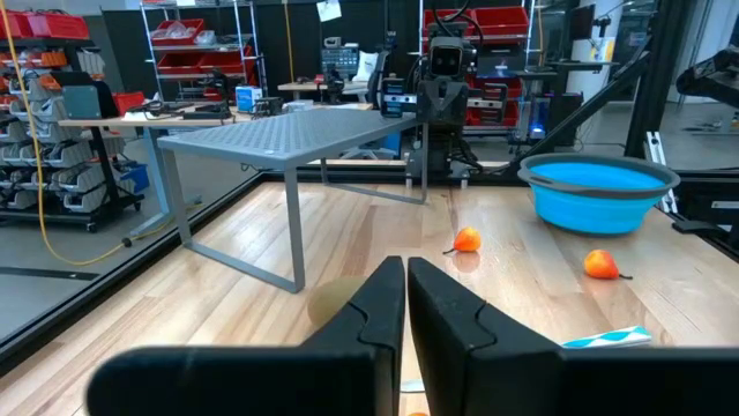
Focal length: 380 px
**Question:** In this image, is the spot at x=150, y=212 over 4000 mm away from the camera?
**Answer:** No

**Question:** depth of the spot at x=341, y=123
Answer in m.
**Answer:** About 0.541 m

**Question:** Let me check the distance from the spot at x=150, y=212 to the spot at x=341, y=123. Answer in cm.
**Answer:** About 291.8 cm

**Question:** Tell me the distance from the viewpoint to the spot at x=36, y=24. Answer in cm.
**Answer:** About 218.8 cm

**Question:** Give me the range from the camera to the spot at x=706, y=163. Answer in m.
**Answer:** About 3.382 m

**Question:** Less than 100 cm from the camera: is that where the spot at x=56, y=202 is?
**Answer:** No

